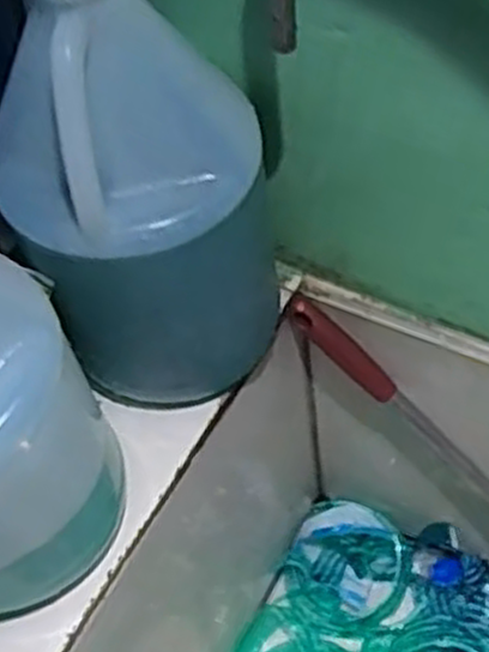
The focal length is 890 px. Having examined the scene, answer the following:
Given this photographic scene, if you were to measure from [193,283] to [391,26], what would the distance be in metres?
0.17

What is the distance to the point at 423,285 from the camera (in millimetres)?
616

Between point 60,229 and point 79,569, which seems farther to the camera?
point 79,569

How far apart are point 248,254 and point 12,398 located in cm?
16.6

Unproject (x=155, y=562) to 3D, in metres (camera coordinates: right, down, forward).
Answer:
(-0.087, 0.230, 0.862)

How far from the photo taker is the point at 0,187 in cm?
50.7

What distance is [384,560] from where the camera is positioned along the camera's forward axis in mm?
878

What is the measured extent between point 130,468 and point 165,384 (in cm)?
5.9

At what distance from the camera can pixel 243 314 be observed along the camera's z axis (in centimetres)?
55.4

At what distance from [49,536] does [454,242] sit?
306 mm

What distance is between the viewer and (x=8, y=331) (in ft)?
1.40

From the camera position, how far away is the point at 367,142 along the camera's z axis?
540 millimetres

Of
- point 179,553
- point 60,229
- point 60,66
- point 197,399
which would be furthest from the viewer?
point 179,553

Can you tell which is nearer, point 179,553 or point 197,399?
point 197,399

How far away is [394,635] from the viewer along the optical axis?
2.769 ft

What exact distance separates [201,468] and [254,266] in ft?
1.26

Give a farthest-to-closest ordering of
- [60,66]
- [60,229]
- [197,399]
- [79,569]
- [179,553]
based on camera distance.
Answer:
1. [179,553]
2. [197,399]
3. [79,569]
4. [60,229]
5. [60,66]

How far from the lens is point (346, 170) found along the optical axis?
566 millimetres

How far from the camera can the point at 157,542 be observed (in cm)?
86.4

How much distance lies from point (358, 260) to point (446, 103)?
15.8cm

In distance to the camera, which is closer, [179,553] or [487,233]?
[487,233]

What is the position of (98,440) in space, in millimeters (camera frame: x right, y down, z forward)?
(-80, 64, 500)

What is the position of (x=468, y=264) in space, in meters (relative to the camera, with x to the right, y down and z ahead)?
(0.147, -0.041, 0.583)
